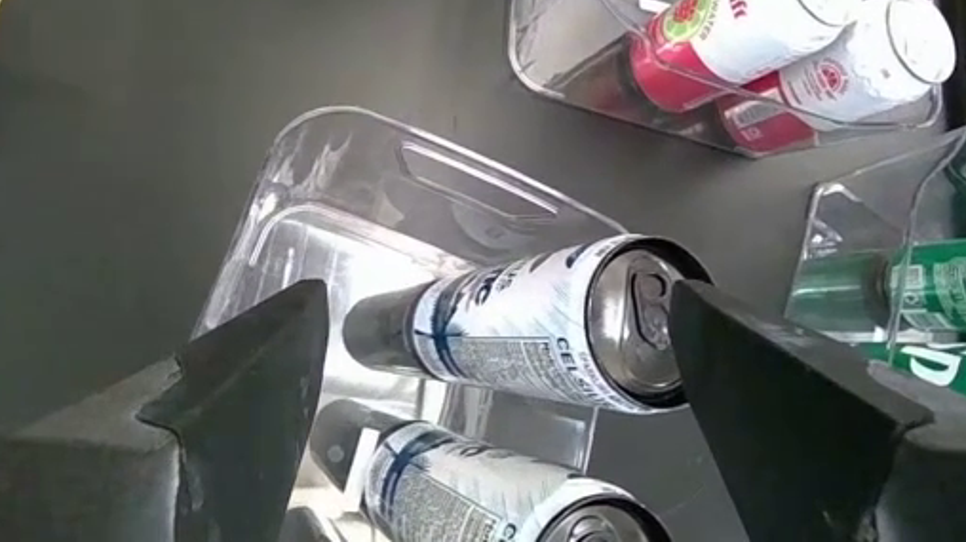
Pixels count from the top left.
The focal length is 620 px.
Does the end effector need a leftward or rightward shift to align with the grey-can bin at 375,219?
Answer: It's left for the grey-can bin at 375,219.
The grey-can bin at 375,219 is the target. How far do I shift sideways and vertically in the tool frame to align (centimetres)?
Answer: It's 4.4 centimetres left and 6.9 centimetres down in the gripper's frame.
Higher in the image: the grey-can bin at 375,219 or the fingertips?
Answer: The grey-can bin at 375,219 is higher in the image.
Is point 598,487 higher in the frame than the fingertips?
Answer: No.
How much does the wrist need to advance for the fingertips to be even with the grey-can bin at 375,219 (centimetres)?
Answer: Close to 20.9 centimetres.
